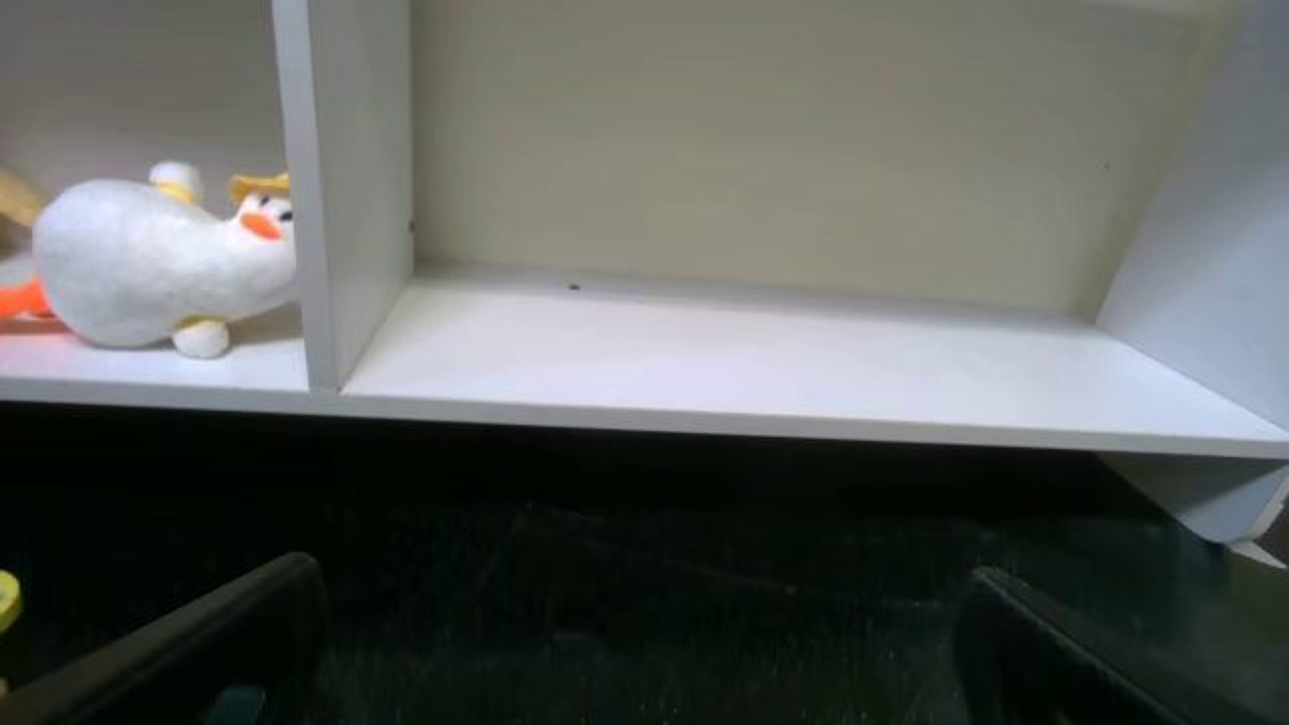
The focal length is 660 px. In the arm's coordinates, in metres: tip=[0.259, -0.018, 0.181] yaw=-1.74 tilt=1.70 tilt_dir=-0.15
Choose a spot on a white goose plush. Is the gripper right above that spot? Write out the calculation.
White goose plush: pixel (154, 270)
Going straight down, the gripper lands: below the image
Offset right in the image ≈ -0.226 m
Offset up in the image ≈ 0.182 m
Image right, in the arm's axes = (cos(yaw), sin(yaw)) = (cos(-1.74), sin(-1.74)) = (-0.168, -0.986)
Image up, in the arm's axes = (-sin(yaw), cos(yaw)) = (0.986, -0.168)
Move = offset right · image right + offset up · image up = -0.226 · (-0.168, -0.986) + 0.182 · (0.986, -0.168) = (0.217, 0.192) m
Target = tip + move = (0.259, -0.018) + (0.217, 0.192) = (0.476, 0.174) m
Length of the move = √(0.217² + 0.192²) = 0.290 m
Lined up (within 0.02 m)? 0.290 ≥ 0.02, so no
